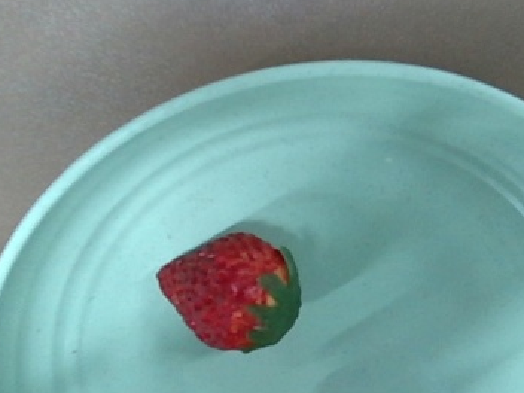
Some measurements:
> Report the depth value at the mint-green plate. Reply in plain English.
About 0.18 meters.
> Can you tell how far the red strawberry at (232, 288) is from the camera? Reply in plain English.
Close to 0.14 meters.
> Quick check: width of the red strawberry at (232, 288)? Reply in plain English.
I'd put it at 0.03 meters.
